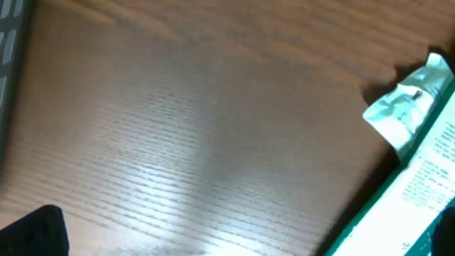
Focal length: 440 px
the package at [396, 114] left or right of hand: right
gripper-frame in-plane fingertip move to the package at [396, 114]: right 13 cm; down 11 cm
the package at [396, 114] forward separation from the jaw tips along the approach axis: 24 cm
